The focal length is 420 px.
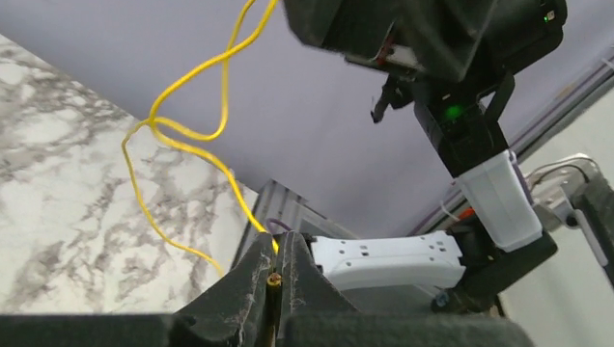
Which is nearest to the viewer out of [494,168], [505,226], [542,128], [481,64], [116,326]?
[116,326]

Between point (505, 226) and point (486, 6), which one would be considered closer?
point (486, 6)

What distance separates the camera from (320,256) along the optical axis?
0.506m

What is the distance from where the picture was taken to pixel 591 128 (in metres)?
2.517

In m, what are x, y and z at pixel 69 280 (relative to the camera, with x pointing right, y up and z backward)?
(-0.272, -0.123, -0.468)

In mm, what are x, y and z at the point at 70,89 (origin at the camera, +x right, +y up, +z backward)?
(-391, 139, -687)

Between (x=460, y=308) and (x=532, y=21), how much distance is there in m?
0.630

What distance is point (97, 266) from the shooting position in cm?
50.0

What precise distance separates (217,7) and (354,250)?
0.437 m

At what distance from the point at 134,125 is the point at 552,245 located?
65.1 centimetres

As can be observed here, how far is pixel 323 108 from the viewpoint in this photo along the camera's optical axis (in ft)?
2.422

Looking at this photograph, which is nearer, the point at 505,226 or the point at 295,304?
the point at 295,304

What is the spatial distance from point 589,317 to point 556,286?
0.980ft

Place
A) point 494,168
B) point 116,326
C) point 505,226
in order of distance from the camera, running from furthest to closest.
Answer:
point 505,226 > point 494,168 > point 116,326

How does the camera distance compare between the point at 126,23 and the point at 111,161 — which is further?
the point at 126,23

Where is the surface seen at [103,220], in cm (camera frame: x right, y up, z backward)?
(-27.2, -6.3, -55.1)

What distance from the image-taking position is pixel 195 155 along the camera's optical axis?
0.760 m

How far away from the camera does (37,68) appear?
0.674 metres

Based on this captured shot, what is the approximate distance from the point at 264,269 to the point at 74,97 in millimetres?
699

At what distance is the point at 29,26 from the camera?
2.317 ft

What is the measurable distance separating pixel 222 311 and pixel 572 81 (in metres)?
0.740

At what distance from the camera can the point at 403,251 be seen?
1.703 feet

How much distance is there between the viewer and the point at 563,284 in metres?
2.481
